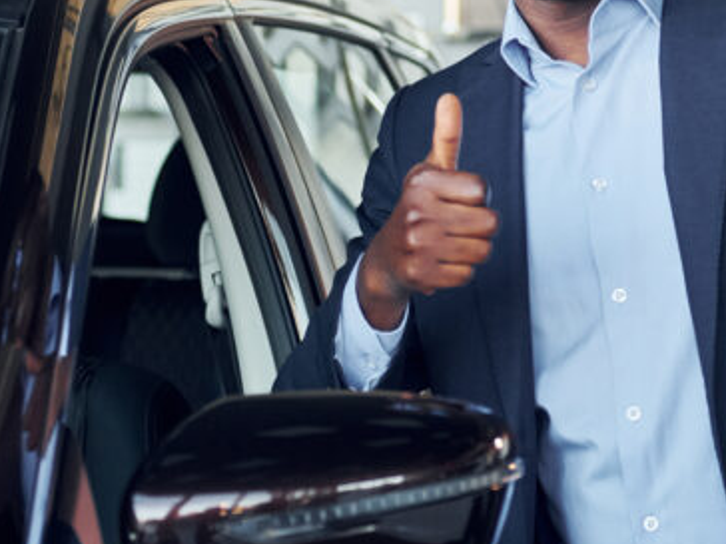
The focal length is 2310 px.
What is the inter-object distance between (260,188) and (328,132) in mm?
870

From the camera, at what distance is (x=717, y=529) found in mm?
1779

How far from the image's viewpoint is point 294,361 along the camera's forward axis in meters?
1.86

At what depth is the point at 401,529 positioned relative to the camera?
1.32 metres

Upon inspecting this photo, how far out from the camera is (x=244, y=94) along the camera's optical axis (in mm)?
2055

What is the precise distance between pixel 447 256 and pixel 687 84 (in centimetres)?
29

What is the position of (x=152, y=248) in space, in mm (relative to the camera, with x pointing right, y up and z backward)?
(-227, 26, -2495)

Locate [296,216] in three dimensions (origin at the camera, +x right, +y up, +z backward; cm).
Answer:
(-6, 5, -210)

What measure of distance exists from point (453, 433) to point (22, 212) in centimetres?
31

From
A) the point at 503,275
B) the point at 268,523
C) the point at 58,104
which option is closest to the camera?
the point at 268,523

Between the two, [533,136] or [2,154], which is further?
[533,136]

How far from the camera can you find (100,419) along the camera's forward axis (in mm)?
1843

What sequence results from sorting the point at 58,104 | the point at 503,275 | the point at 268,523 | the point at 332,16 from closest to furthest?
1. the point at 268,523
2. the point at 58,104
3. the point at 503,275
4. the point at 332,16

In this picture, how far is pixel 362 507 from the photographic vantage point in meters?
1.30

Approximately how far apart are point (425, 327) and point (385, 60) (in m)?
0.83

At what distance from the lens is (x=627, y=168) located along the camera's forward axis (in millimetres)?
1816

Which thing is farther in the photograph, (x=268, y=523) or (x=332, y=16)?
(x=332, y=16)

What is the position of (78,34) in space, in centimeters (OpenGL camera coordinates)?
(-20, 16, -159)

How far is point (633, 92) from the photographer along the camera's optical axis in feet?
6.08

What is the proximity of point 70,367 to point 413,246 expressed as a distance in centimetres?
32

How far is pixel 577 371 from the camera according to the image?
71.7 inches

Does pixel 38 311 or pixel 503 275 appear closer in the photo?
pixel 38 311

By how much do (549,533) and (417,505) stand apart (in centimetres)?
58
